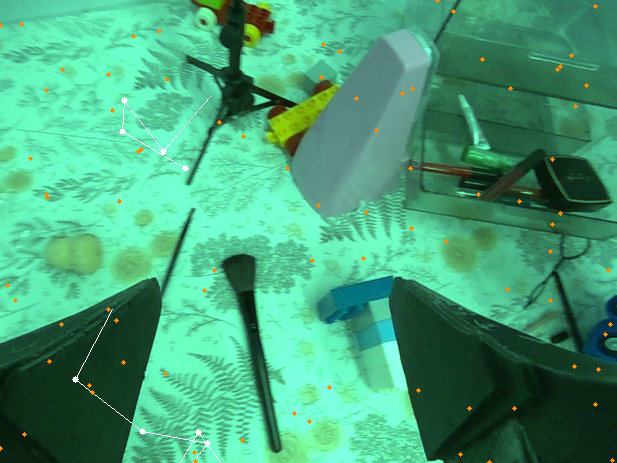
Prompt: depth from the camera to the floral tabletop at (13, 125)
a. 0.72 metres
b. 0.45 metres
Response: b

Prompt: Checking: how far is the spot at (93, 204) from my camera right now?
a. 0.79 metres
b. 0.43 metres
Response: b

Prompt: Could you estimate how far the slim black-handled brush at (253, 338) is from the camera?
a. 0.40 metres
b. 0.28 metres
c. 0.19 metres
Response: a

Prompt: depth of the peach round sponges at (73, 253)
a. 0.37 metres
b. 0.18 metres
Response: a

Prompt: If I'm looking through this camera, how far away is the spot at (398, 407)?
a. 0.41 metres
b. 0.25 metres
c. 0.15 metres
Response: a

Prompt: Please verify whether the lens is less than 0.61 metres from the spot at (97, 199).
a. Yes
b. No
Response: a

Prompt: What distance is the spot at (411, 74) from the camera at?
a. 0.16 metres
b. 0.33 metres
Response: b

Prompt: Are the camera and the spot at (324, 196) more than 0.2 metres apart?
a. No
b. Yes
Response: b

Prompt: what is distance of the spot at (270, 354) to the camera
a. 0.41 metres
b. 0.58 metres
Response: a

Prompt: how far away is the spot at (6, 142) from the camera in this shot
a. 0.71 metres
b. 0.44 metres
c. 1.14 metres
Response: b

